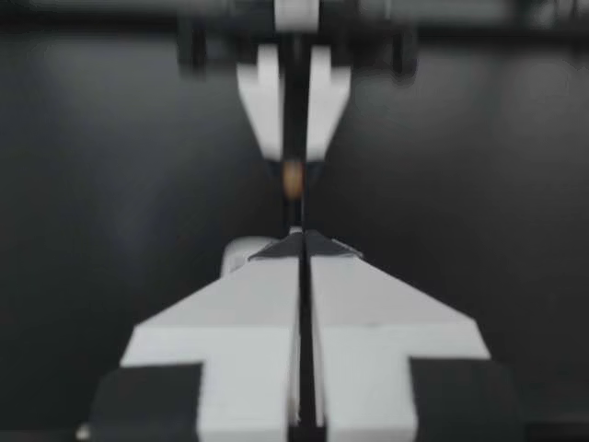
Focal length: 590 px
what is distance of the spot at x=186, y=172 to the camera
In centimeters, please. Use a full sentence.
Measured from the camera, the spot at x=186, y=172 is 48.4 cm away.
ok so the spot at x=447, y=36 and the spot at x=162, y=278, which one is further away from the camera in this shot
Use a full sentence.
Between the spot at x=447, y=36 and the spot at x=162, y=278, the greater distance from the camera belongs to the spot at x=447, y=36.
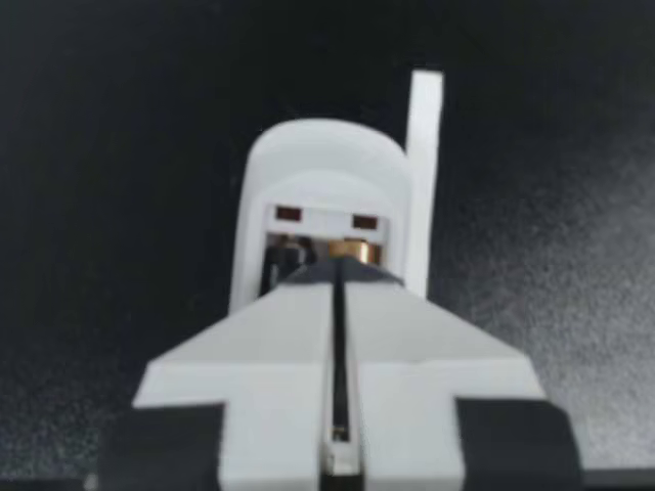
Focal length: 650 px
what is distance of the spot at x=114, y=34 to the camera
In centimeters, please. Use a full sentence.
Measured from the camera, the spot at x=114, y=34 is 18.8 cm away.
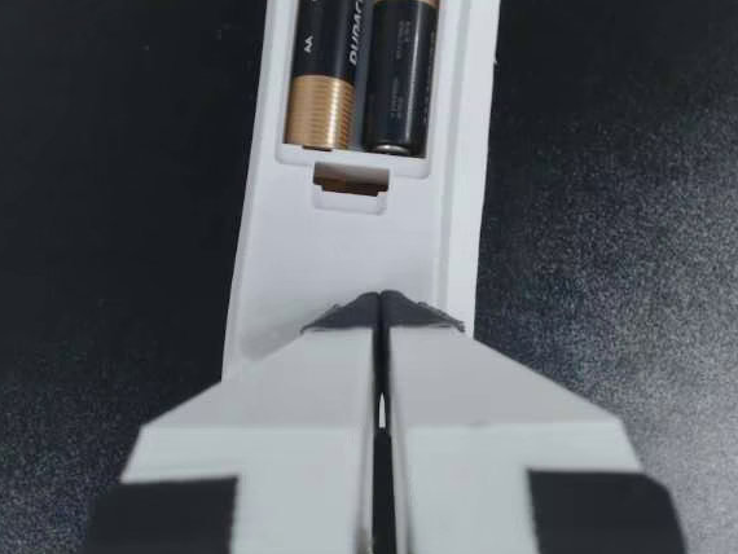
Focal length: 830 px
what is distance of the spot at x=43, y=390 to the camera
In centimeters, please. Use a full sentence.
Measured from the camera, the spot at x=43, y=390 is 18.9 cm away.
